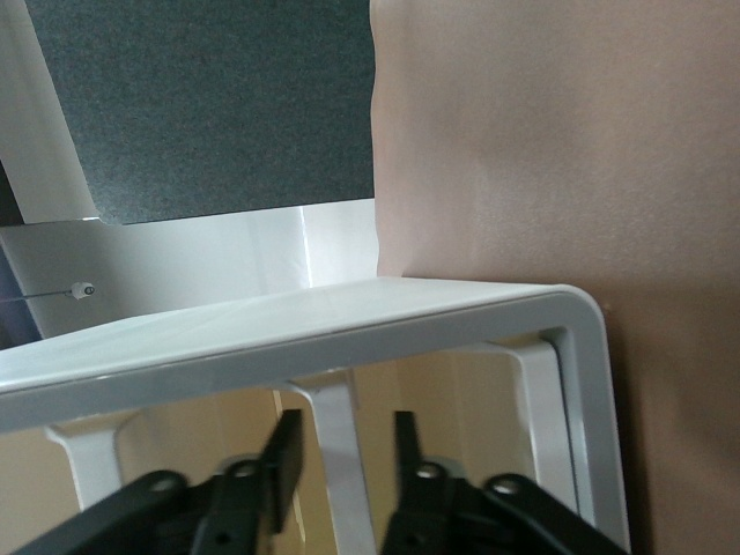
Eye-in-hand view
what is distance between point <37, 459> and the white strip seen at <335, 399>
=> Estimated: 11.4 cm.
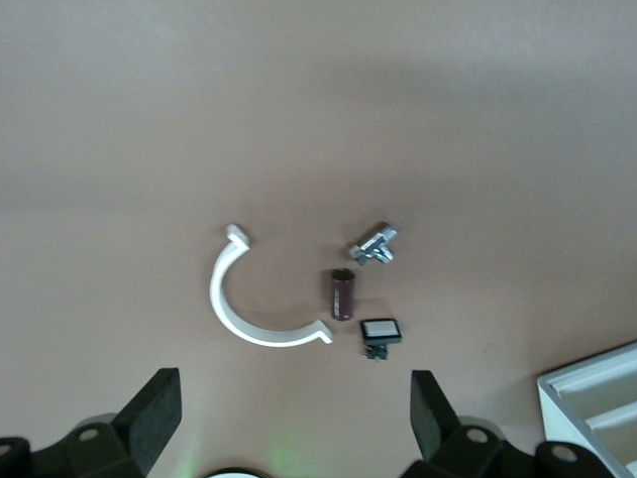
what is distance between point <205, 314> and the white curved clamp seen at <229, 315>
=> Estimated: 3.5 cm.
